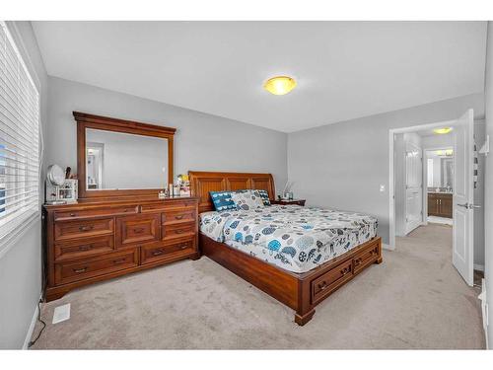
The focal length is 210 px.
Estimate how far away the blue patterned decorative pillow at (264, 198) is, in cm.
424.0
